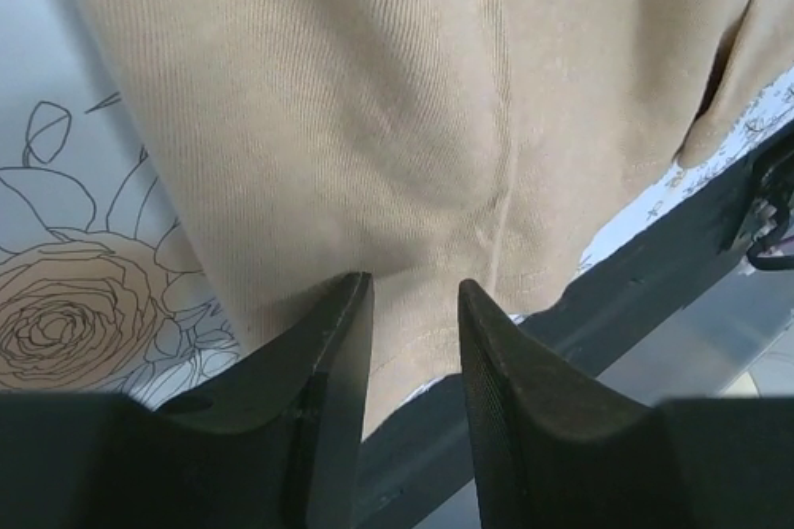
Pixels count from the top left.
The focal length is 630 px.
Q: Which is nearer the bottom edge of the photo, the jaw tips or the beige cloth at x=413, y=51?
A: the jaw tips
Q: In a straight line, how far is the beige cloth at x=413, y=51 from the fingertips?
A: 61 millimetres
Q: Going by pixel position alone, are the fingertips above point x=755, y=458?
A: yes
